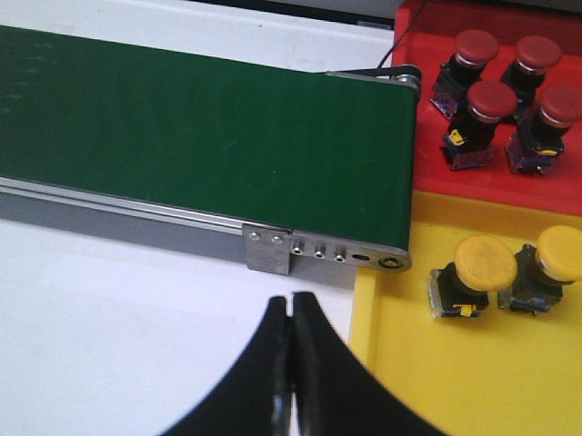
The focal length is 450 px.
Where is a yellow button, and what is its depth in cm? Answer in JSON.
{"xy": [486, 263], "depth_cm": 27.6}
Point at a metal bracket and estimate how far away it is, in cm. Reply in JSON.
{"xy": [267, 244], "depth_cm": 31.2}
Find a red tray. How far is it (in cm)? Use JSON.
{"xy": [555, 191], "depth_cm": 39.8}
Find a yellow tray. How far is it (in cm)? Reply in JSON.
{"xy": [497, 372], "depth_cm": 31.6}
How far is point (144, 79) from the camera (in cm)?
36.3
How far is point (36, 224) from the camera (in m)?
0.372
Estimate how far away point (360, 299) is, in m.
0.312
